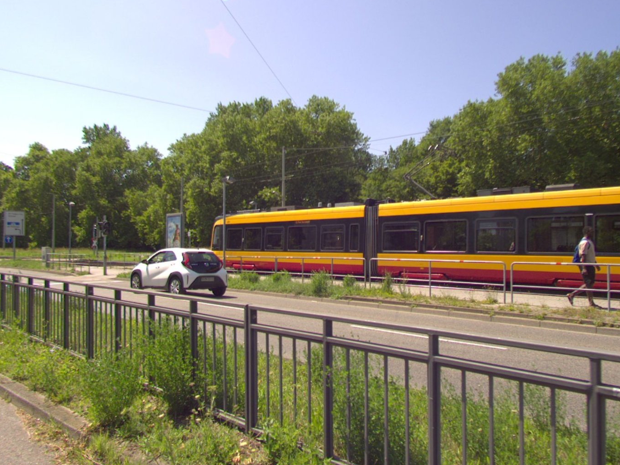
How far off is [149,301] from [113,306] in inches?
66.7

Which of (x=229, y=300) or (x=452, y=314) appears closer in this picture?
(x=452, y=314)

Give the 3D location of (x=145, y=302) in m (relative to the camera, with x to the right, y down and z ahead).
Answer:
(-4.65, 1.93, 12.91)

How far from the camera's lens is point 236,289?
642 inches

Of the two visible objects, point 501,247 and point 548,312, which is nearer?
point 548,312

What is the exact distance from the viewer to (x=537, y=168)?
53.6 metres

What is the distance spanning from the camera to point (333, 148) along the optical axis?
68.1 metres

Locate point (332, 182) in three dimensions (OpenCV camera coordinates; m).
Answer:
(3.26, -6.86, 64.79)

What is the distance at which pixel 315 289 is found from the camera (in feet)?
45.3

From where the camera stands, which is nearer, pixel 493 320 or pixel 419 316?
pixel 493 320

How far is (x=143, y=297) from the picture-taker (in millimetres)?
14320

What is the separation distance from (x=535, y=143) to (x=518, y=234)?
122 feet

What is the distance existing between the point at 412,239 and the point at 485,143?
3274cm

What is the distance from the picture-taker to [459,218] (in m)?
17.4

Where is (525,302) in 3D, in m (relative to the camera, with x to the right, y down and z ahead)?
(5.26, 1.67, 11.06)

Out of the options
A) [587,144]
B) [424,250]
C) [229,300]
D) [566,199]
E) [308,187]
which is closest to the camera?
[229,300]

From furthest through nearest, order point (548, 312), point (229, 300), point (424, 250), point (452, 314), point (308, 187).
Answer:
point (308, 187), point (424, 250), point (229, 300), point (452, 314), point (548, 312)

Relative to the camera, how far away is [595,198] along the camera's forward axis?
562 inches

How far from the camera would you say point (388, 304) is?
1196 cm

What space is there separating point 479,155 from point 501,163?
2.60 metres

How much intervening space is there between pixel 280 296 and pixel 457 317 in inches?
238

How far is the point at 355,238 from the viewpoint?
21.0 m

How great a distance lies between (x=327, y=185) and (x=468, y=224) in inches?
1897
